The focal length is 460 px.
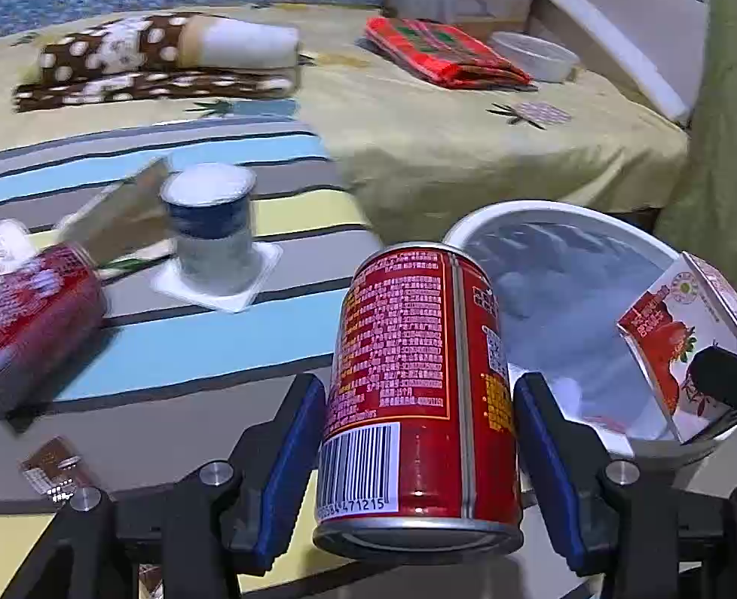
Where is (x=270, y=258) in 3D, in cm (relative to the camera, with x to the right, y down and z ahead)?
(-6.1, -2.4, 28.2)

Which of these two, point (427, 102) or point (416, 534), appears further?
point (427, 102)

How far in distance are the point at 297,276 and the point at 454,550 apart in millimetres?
198

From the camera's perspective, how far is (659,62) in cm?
84.7

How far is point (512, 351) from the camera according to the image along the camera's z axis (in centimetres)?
41.6

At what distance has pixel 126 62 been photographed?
0.599 m

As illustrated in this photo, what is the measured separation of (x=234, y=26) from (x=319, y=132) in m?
0.248

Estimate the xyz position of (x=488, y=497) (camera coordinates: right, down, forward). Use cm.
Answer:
(2.4, 4.2, 8.9)

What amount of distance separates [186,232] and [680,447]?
0.258m

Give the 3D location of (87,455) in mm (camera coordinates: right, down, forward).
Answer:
(-127, 71, 172)

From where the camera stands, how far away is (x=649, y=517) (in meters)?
0.060

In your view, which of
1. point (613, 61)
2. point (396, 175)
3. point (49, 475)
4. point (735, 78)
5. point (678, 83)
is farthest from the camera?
point (613, 61)

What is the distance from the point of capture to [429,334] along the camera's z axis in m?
0.113

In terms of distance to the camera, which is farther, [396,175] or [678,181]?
[678,181]

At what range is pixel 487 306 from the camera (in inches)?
4.98

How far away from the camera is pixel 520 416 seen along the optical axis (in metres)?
0.105

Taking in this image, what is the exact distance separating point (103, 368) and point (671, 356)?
0.876 feet

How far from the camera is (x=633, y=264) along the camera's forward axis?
0.354 meters

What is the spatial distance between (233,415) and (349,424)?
0.115 meters

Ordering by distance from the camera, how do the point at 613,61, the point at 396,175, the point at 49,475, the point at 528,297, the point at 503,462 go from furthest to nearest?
the point at 613,61 > the point at 396,175 > the point at 528,297 > the point at 49,475 > the point at 503,462

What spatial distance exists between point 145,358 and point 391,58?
86.7 centimetres

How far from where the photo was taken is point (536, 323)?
1.335 ft

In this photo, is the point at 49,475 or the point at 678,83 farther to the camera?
the point at 678,83
